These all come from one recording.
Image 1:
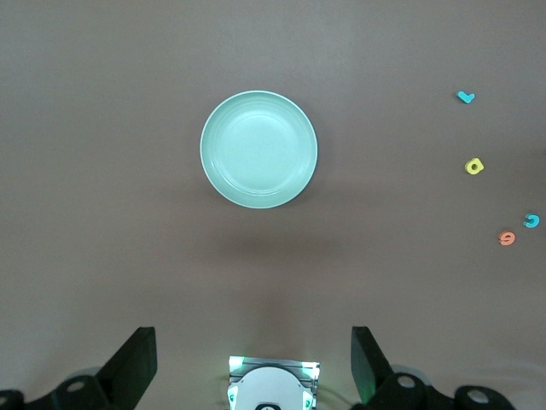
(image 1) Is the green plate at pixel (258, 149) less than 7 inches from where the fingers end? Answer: no
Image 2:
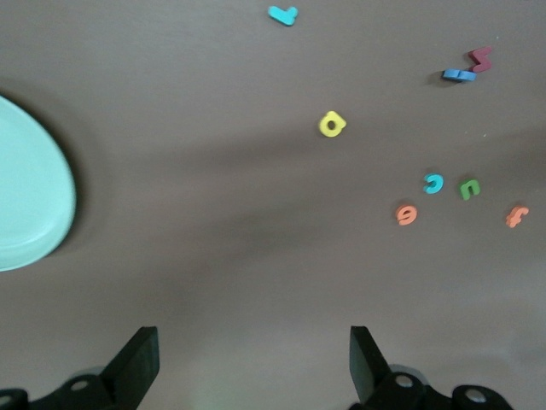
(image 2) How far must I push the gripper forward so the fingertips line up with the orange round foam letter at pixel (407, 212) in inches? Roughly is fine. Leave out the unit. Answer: 11
